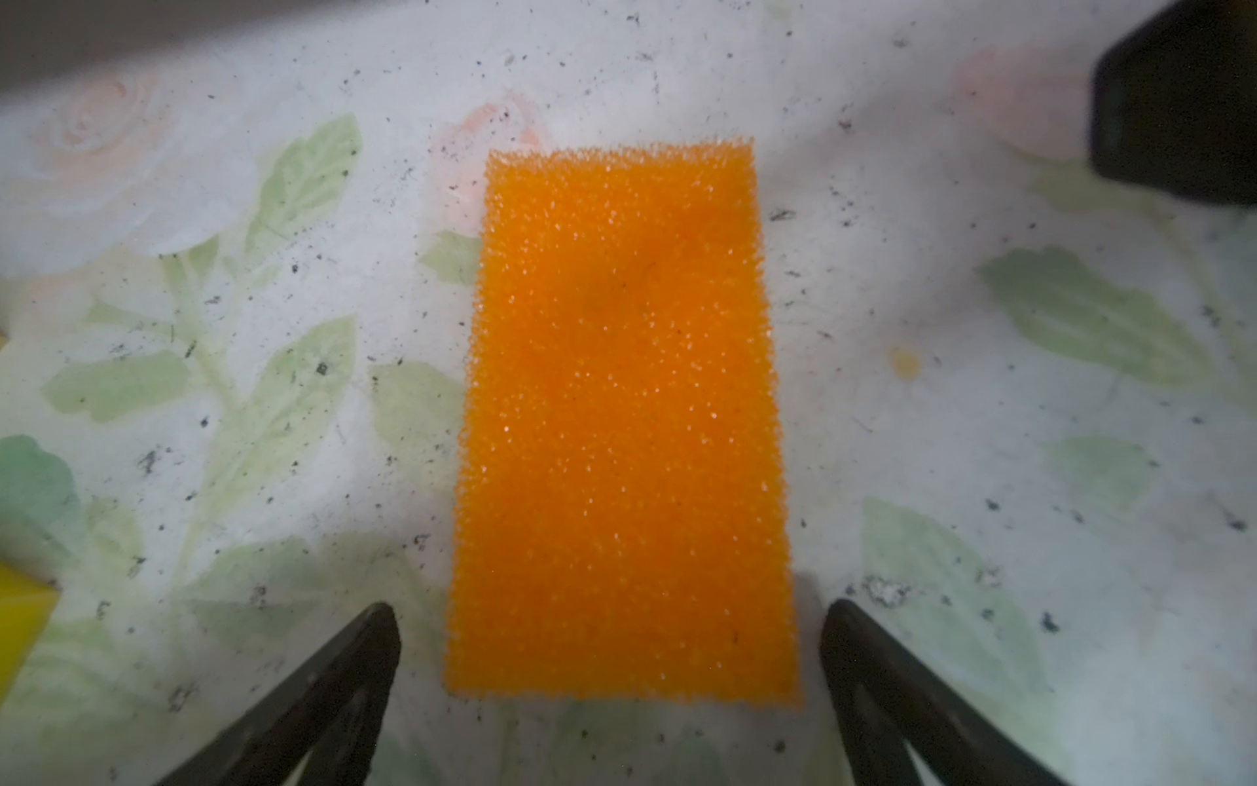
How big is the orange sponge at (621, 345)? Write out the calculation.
Actual size ≈ 13.5 cm
Edge pixels: (621, 149), (621, 696)
Size in the image = 696 - 149 = 547 px
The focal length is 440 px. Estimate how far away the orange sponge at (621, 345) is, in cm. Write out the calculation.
Distance = focal length × actual size / size in the image = 440 × 13.5 / 547 = 10.9 cm
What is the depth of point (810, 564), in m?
0.102
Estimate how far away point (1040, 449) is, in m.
0.104
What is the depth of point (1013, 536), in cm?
10.0
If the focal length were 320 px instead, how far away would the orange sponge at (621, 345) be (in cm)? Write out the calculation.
Distance = focal length × actual size / size in the image = 320 × 13.5 / 547 = 7.9 cm
